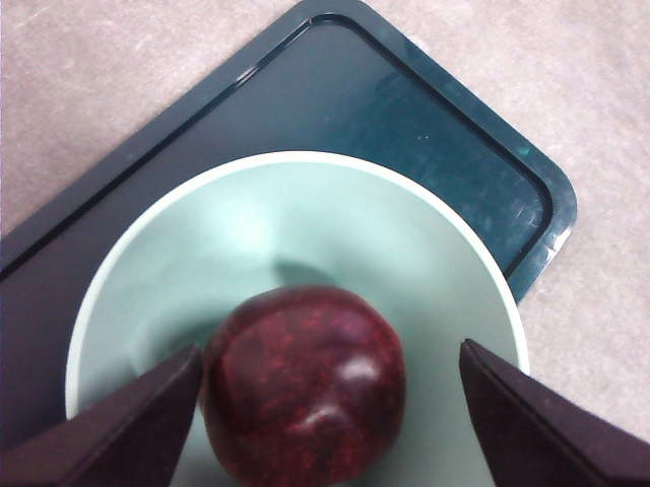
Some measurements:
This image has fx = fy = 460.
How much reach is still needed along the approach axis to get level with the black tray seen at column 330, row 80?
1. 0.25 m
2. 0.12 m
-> 2
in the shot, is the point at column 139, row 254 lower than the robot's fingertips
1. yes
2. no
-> 2
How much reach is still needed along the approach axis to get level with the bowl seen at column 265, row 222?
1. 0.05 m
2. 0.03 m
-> 1
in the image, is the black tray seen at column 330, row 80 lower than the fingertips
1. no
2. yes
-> 1
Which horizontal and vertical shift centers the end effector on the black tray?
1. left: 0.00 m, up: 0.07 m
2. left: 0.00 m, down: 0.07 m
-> 1
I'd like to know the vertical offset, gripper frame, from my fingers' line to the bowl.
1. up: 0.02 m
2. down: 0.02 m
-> 1
